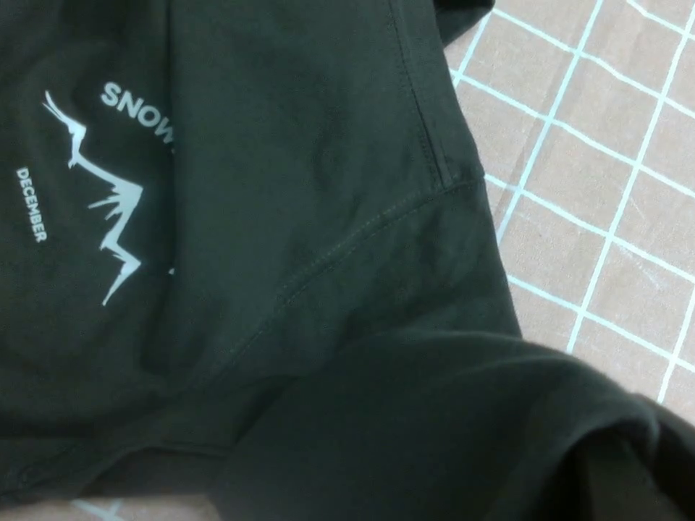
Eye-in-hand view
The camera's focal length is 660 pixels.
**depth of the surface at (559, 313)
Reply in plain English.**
The surface at (559, 313) appears at a camera distance of 28.4 cm.

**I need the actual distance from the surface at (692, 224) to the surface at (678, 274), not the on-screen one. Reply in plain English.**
Between the surface at (692, 224) and the surface at (678, 274), the distance is 2.6 cm.

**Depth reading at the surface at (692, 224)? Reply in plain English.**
By my estimate, the surface at (692, 224) is 30.5 cm from the camera.

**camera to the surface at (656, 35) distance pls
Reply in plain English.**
By my estimate, the surface at (656, 35) is 32.5 cm from the camera.

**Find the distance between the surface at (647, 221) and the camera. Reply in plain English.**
The surface at (647, 221) has a depth from the camera of 30.2 cm.

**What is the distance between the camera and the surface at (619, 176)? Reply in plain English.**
Measured from the camera, the surface at (619, 176) is 30.4 cm away.

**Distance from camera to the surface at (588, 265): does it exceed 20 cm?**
yes

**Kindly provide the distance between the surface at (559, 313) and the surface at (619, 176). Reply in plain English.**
The distance of the surface at (559, 313) from the surface at (619, 176) is about 7.3 cm.

